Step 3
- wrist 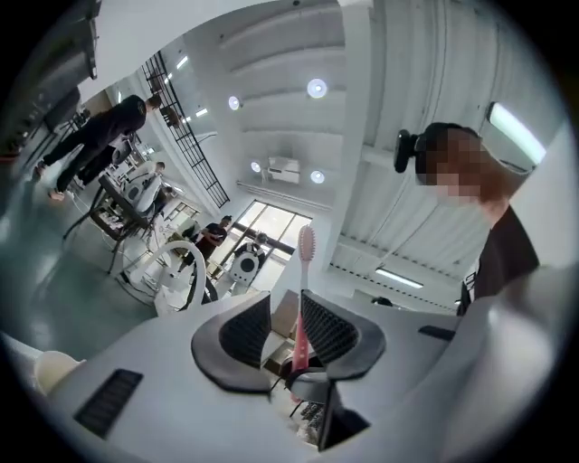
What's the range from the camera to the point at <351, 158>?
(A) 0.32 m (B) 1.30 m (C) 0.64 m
(B)

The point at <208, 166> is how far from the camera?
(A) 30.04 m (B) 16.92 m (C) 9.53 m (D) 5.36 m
(D)

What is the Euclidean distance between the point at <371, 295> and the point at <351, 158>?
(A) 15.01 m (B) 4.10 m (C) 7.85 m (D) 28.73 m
(B)

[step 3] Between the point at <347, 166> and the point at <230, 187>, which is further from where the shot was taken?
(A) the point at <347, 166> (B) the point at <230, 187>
(B)

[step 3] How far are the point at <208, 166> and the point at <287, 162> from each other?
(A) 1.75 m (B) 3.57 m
(B)

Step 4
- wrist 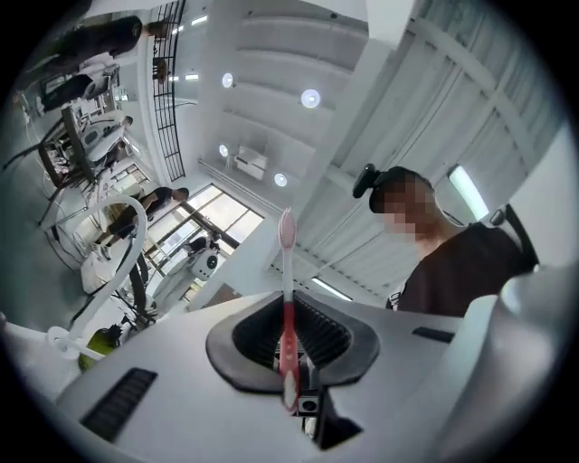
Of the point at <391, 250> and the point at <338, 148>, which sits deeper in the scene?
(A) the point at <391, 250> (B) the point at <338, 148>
(A)

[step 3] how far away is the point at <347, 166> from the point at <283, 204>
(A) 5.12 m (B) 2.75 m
(A)

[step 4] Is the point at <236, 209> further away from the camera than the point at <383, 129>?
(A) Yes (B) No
(A)

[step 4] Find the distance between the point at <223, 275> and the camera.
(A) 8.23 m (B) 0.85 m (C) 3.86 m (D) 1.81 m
(C)

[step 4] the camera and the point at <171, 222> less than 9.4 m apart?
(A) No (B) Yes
(B)

